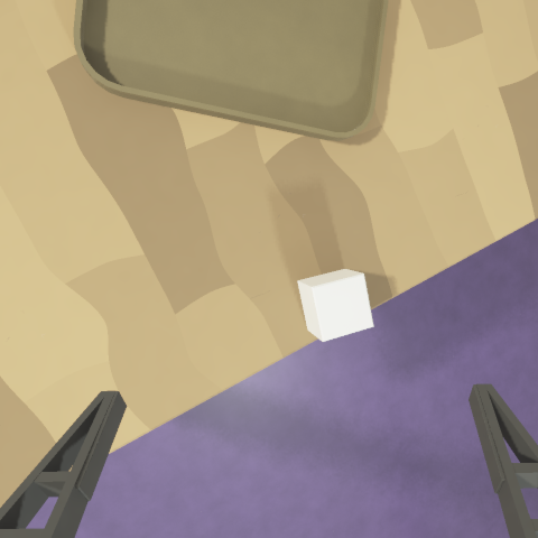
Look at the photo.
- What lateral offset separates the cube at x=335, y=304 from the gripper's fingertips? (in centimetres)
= right 1.3
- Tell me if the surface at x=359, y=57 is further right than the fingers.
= Yes
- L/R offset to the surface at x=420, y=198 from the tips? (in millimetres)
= right 81
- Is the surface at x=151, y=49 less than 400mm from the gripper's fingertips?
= Yes
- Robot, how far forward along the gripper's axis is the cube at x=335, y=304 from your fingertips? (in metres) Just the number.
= 0.136
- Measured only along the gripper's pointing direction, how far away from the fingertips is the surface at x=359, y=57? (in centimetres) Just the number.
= 26.7
